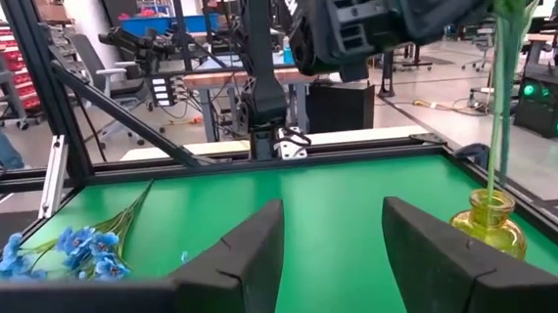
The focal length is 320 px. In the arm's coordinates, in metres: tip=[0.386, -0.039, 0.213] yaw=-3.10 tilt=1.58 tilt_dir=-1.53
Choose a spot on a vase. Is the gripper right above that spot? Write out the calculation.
Vase: at (485, 222)
Going straight down, the gripper lands: below the picture
Offset right in the picture ≈ 0.147 m
Offset up in the picture ≈ 0.137 m
Picture right, in the arm's axes = (cos(yaw), sin(yaw)) = (cos(-3.10), sin(-3.10)) = (-0.999, -0.042)
Picture up, in the arm's axes = (-sin(yaw), cos(yaw)) = (0.042, -0.999)
Move = offset right * picture right + offset up * picture up = 0.147 * (-0.999, -0.042) + 0.137 * (0.042, -0.999) = (-0.141, -0.143) m
Target = tip + move = (0.386, -0.039) + (-0.141, -0.143) = (0.245, -0.182) m
Distance to move = sqrt((-0.141)^2 + (-0.143)^2) = 0.201 m
Lined up (within 0.02 m)? 0.201 >= 0.02, so no
